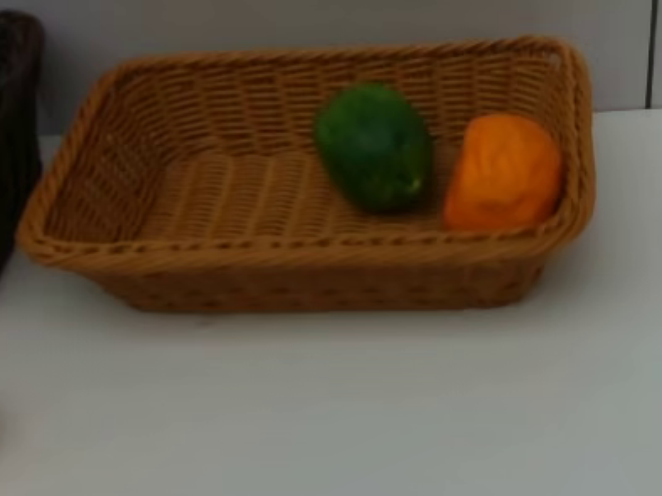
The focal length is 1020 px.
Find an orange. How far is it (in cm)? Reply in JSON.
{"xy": [509, 168], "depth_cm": 55.9}
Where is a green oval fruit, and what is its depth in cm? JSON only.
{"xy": [375, 143], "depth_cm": 59.9}
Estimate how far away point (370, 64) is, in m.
0.649
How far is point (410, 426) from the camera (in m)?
0.521
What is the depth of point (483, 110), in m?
0.671
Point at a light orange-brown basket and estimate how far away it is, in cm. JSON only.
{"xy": [185, 194], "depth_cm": 66.6}
